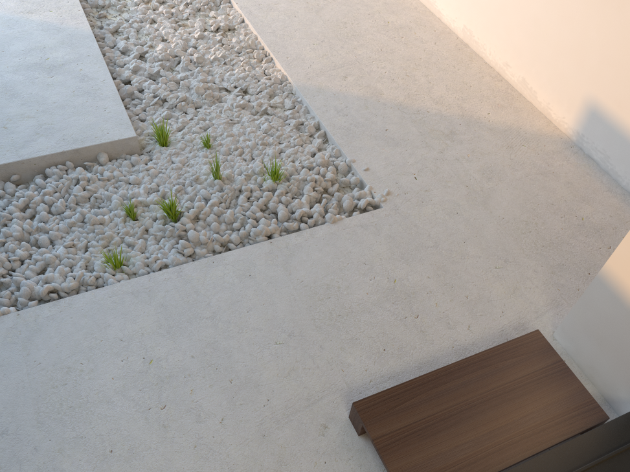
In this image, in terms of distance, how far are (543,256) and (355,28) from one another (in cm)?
179

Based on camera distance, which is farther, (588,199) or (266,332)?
(588,199)

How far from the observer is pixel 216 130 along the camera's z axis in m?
2.68

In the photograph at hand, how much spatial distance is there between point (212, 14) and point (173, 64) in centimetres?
55

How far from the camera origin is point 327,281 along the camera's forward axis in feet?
6.88

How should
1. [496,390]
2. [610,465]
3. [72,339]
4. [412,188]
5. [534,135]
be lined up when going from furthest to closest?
[534,135], [412,188], [72,339], [496,390], [610,465]

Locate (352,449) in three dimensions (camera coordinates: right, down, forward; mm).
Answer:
(113, 639, 1661)

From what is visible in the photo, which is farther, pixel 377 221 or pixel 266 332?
pixel 377 221

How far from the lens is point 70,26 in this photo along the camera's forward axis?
304 cm

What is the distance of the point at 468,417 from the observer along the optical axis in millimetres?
1652

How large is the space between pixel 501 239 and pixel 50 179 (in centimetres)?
184

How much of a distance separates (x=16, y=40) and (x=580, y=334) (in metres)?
2.87

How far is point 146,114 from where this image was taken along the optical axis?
2.74 metres

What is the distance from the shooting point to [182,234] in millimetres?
2213

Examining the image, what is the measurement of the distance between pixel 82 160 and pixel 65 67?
62 centimetres

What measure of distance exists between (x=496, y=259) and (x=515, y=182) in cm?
49

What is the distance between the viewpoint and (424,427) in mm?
1622

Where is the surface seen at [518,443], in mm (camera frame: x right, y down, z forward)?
(592, 599, 1608)

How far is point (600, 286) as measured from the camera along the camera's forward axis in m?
1.76

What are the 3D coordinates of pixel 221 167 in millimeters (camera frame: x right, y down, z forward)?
(-403, -294, 2513)

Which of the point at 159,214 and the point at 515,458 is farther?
the point at 159,214

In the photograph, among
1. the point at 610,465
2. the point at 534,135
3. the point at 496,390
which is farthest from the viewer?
the point at 534,135

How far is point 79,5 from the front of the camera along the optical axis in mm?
3185
